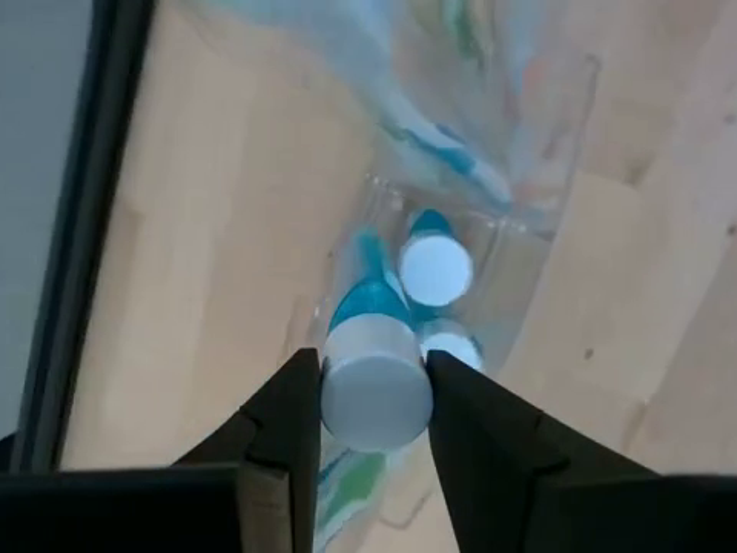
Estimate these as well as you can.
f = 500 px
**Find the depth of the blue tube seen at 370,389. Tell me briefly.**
Along the camera's viewing axis, the blue tube seen at 370,389 is 9.2 centimetres out.

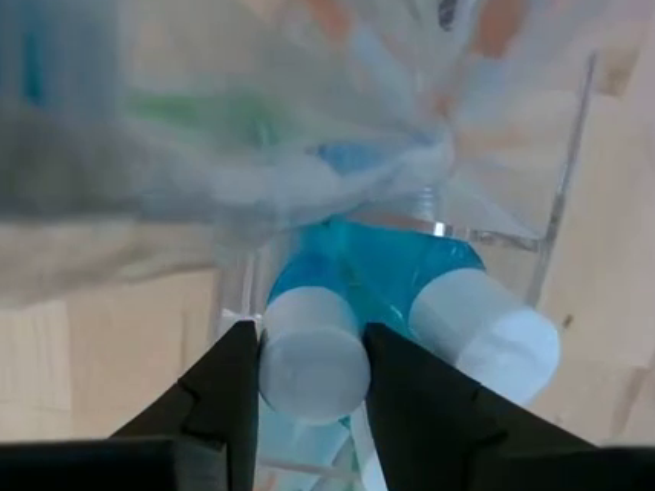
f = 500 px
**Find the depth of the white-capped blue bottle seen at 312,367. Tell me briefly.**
Along the camera's viewing axis, the white-capped blue bottle seen at 312,367 is 9.0 centimetres out.

